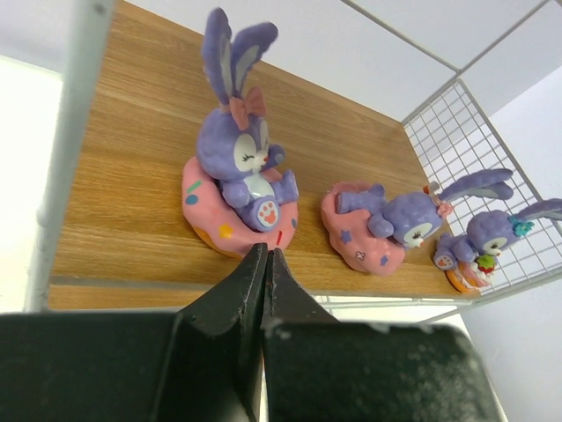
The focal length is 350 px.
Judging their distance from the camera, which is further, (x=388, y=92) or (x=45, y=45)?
(x=45, y=45)

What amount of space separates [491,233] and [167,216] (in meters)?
0.207

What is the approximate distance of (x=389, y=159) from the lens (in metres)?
0.307

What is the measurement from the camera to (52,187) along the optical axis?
0.060m

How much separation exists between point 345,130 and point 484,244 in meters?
0.135

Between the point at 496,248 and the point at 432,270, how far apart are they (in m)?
0.044

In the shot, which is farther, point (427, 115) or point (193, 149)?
point (427, 115)

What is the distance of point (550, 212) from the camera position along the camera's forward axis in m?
0.220

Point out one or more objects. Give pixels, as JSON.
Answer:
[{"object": "pink ring", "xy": [203, 210]}]

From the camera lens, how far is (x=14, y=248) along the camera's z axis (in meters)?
0.329

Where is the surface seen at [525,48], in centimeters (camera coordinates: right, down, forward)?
(41.8, -27.9, 59.0)

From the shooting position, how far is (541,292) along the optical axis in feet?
2.108

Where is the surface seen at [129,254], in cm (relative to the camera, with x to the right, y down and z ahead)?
(-6.1, 1.7, 13.8)

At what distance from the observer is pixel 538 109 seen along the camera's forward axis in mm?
674

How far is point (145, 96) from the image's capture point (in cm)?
18.7

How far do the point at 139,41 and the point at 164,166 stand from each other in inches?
3.68

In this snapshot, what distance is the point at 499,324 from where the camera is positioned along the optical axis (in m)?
0.695

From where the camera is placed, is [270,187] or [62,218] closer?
[62,218]
